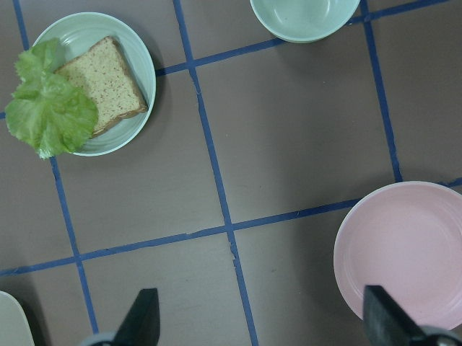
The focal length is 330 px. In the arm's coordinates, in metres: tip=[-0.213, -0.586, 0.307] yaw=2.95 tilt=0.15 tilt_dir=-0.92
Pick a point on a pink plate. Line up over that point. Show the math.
Pink plate: at (398, 241)
Going straight down, the gripper lands at: (269, 211)
Error right in the picture ≈ 0.174 m
Error up in the picture ≈ -0.042 m
Picture right, in the arm's axes = (cos(yaw), sin(yaw)) = (cos(2.95), sin(2.95)) = (-0.982, 0.190)
Picture up, in the arm's axes = (-sin(yaw), cos(yaw)) = (-0.190, -0.982)
Move = error right × picture right + error up × picture up = 0.174 × (-0.982, 0.190) + (-0.042) × (-0.190, -0.982) = (-0.163, 0.074) m
Goal = tip + move = (-0.213, -0.586) + (-0.163, 0.074) = (-0.376, -0.512) m
Distance to move = √((-0.163)² + 0.074²) = 0.179 m
Lined up to begin with (within 0.02 m)? 0.179 ≥ 0.02, so no
